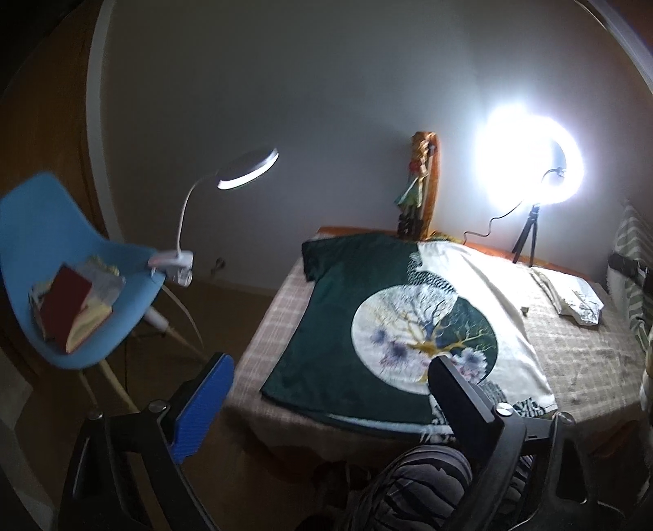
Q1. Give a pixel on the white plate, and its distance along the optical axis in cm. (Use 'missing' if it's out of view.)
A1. missing

Q2. Estimate the camera's range to the spot at pixel (395, 455). Reply in plain English.
A2. Its depth is about 30 centimetres.

Q3. What's the distance from my viewpoint to the figurine? Reply in plain English. (Use 'missing' if it's out of view.)
A3. Close to 64 centimetres.

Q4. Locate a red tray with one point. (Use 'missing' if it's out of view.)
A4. missing

